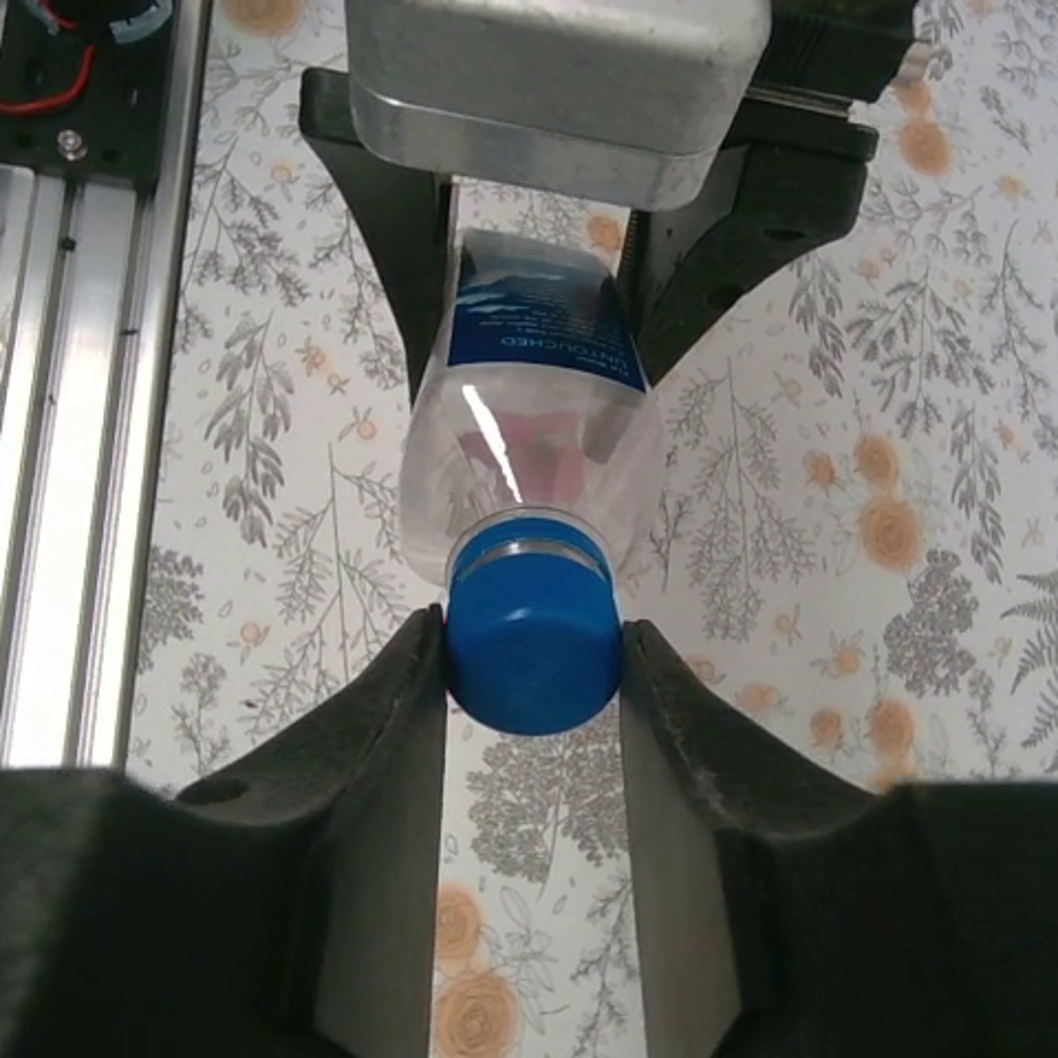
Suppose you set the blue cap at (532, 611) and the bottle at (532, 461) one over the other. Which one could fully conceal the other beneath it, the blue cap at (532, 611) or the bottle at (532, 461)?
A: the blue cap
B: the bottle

B

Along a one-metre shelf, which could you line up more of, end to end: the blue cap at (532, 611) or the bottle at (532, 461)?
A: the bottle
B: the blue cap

B

